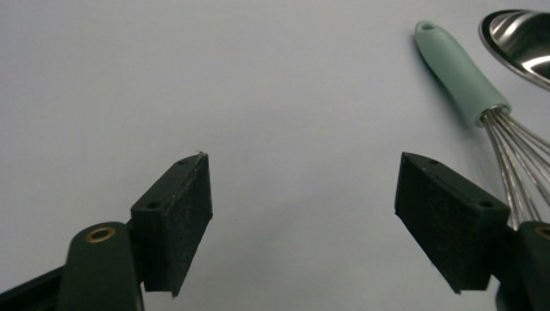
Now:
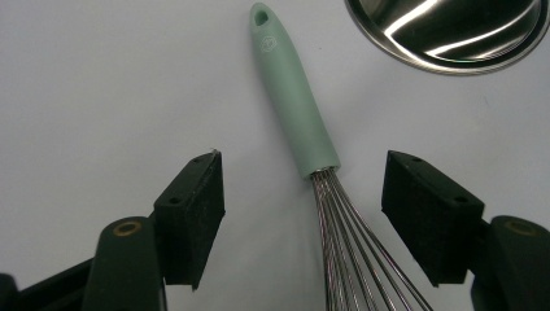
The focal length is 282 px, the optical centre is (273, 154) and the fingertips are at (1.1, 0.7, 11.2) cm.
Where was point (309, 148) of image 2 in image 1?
[478, 92]
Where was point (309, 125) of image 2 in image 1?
[475, 77]
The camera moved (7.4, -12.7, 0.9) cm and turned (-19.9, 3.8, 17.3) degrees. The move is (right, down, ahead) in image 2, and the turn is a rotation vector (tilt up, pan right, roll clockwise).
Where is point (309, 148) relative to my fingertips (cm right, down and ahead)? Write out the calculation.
Same point in image 1: (478, 92)
Lens distortion: small
With the camera's turn undone = (478, 92) rotated by (19.9, -3.8, -17.3) degrees = (440, -86)
Disparity in y = -86 − 148 = -234 px
Pixels from centre = -86 − 154 = -240 px
Depth = (focal length × move down − pixels from centre × move ahead) / disparity = (282 × (-12.7) − (-240) × 0.9) / (-234) = (-3581.4 − (-216)) / (-234) = -3365.4 / (-234) = 14.4 cm
Right of the camera = (x − centre x) × depth / focal length = (309 − 273) × 14.4 / 282 = 1.8 cm
Down from the camera = (y − centre y) × depth / focal length = (148 − 154) × 14.4 / 282 = -0.3 cm
Offset = (right, down, depth) − fingertips = (1.8, -0.3, 14.4) − (1.1, 0.7, 11.2) = (0.7, -1.0, 3.2) cm
Between the fingers? no
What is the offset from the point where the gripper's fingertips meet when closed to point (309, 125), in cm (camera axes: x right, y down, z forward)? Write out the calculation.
Same point in image 1: (475, 77)
Lens distortion: small
With the camera's turn undone = (475, 77) rotated by (19.9, -3.8, -17.3) degrees = (435, -106)
Disparity in y = -106 − 125 = -231 px
Pixels from centre = -106 − 154 = -260 px
Depth = (focal length × move down − pixels from centre × move ahead) / disparity = (282 × (-12.7) − (-260) × 0.9) / (-231) = (-3581.4 − (-234)) / (-231) = -3347.4 / (-231) = 14.5 cm
Right of the camera = (x − centre x) × depth / focal length = (309 − 273) × 14.5 / 282 = 1.9 cm
Down from the camera = (y − centre y) × depth / focal length = (125 − 154) × 14.5 / 282 = -1.5 cm
Offset = (right, down, depth) − fingertips = (1.9, -1.5, 14.5) − (1.1, 0.7, 11.2) = (0.8, -2.2, 3.3) cm
Between the fingers? no
